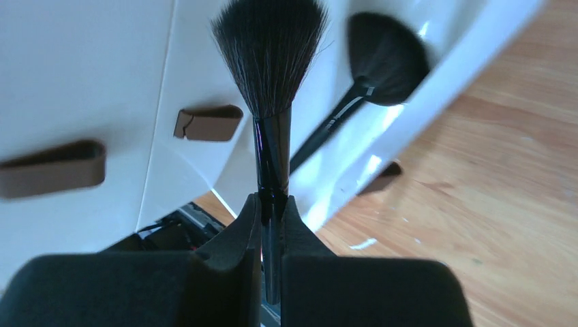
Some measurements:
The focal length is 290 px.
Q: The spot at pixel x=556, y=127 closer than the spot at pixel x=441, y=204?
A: Yes
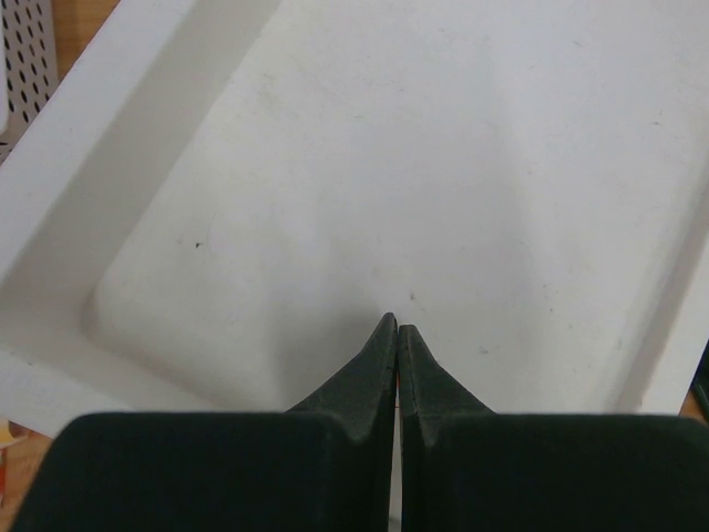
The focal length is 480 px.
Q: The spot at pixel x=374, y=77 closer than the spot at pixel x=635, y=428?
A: No
